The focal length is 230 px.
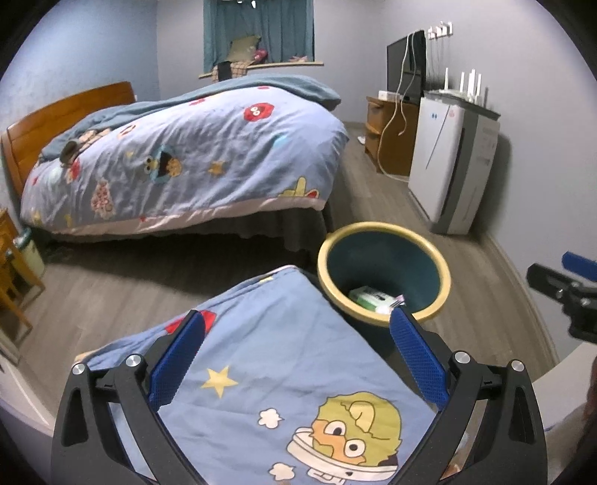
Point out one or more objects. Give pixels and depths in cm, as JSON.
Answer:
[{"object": "television", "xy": [408, 69], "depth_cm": 103.0}, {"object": "wooden cabinet", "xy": [388, 134], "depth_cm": 122.8}, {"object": "cartoon-print duvet", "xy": [194, 164], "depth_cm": 53.8}, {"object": "cartoon-print pillow", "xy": [284, 373], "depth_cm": 28.5}]

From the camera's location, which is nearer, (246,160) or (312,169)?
(312,169)

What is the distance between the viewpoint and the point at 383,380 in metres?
0.264

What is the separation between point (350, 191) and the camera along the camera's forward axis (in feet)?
3.943

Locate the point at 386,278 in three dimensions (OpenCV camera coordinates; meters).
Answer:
(0.227, 0.082, 0.559)

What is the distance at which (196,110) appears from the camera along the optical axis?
53.5cm

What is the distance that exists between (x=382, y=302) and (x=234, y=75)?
10.093 feet

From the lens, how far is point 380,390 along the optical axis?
0.827ft

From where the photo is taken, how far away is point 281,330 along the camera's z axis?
0.339m

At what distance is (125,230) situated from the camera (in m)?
0.645

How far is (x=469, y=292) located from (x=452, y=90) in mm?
940

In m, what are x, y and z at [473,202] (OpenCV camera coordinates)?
(0.773, -0.193, 0.786)

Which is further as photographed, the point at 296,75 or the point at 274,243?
the point at 274,243

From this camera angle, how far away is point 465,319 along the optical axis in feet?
1.853

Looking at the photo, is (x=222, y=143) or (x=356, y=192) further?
(x=356, y=192)

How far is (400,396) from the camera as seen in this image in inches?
9.53

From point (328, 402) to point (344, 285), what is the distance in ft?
1.120

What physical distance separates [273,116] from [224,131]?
132 mm
